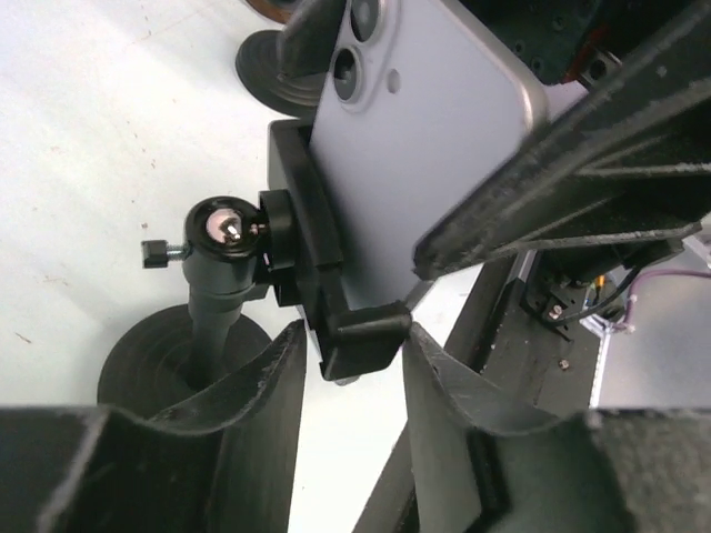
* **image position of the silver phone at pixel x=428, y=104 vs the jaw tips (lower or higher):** higher
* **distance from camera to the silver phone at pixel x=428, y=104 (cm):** 10
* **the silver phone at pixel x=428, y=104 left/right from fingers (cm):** right 2
